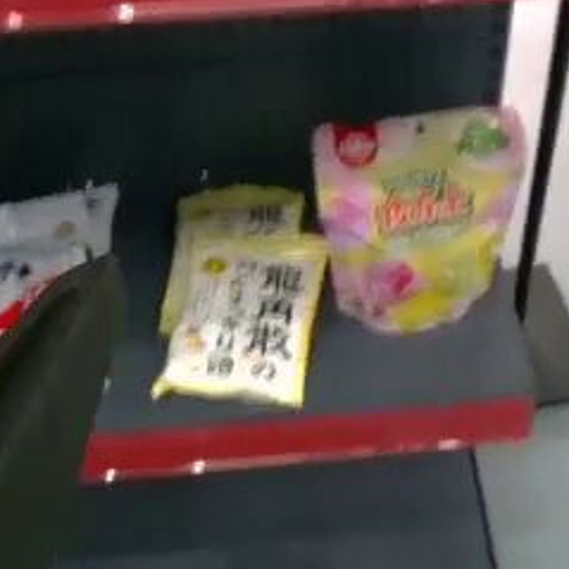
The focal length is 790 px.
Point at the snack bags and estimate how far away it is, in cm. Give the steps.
Pixel: (244, 322)
Endpoints: (187, 307), (311, 330)
Size in pixels = √((311 - 187)² + (330 - 307)²) = 126 px
Actual size ≈ 11.7 cm
Depth = focal length × actual size / size in pixels = 790 × 11.7 / 126 = 73.4 cm
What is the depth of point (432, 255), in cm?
68.0
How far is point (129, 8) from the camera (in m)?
0.362
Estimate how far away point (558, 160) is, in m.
1.649
